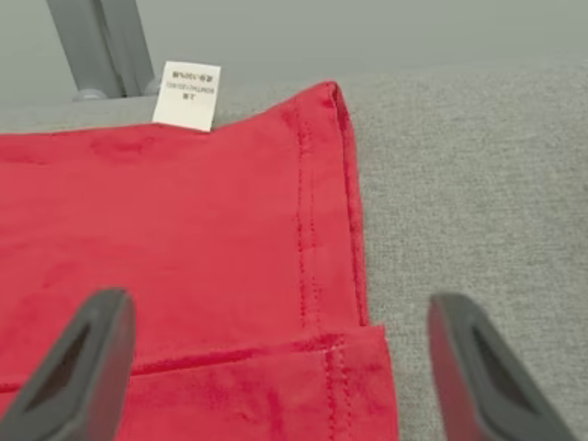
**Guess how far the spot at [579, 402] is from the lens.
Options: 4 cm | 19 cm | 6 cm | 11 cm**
19 cm

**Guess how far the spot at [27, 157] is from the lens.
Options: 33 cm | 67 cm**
33 cm

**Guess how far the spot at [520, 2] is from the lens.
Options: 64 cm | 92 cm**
64 cm

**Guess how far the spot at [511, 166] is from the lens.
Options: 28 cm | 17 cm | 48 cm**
28 cm

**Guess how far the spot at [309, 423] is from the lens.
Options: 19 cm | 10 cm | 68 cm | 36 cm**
19 cm

